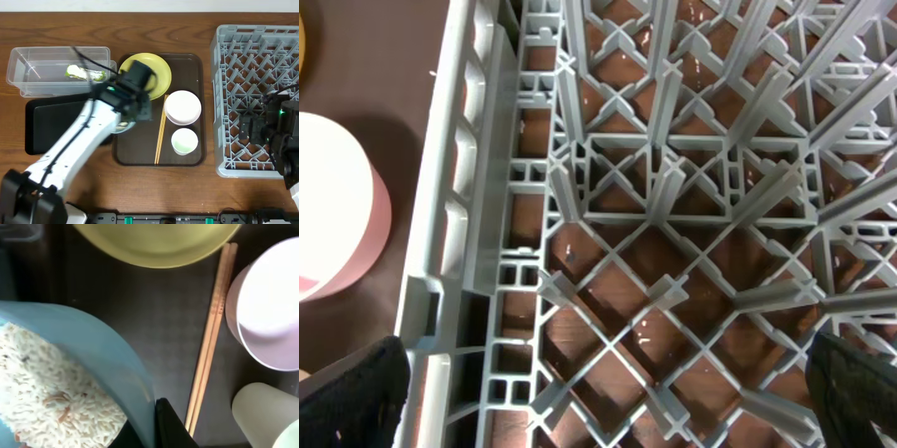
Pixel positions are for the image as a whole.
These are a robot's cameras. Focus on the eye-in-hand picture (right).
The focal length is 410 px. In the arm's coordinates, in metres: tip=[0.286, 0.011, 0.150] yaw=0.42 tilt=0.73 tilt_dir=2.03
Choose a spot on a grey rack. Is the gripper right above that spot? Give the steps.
Grey rack: pixel (704, 236)
Spot straight below the gripper: (607, 357)
Offset right in the picture ~ 0.061 m
Offset up in the picture ~ 0.073 m
Picture right, in the arm's axes = (cos(yaw), sin(yaw)) = (cos(0.42), sin(0.42)) = (0.913, 0.408)
Picture up, in the arm's axes = (-sin(yaw), cos(yaw)) = (-0.408, 0.913)
Move = offset right * picture right + offset up * picture up = 0.061 * (0.913, 0.408) + 0.073 * (-0.408, 0.913) = (0.026, 0.092) m
New position = tip + move = (0.286, 0.011) + (0.026, 0.092) = (0.312, 0.103) m
Length of the move = sqrt(0.026**2 + 0.092**2) = 0.096 m
Lined up (within 0.02 m)? 0.096 >= 0.02, so no
